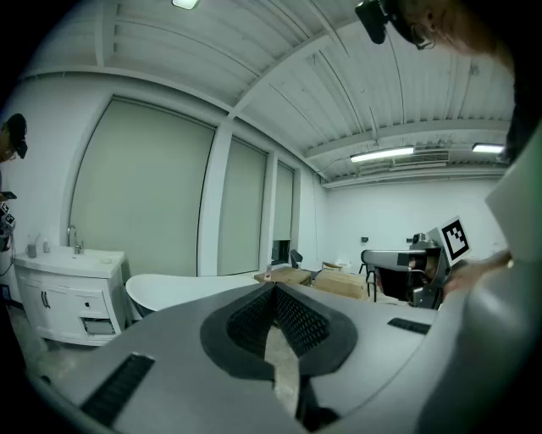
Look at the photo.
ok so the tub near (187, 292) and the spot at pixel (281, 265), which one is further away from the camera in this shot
the spot at pixel (281, 265)
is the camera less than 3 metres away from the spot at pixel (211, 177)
yes
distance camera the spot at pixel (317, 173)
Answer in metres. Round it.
3.41 metres
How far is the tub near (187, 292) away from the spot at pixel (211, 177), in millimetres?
1331 millimetres
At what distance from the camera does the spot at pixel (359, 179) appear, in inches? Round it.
110 inches
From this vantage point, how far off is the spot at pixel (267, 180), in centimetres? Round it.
231 centimetres
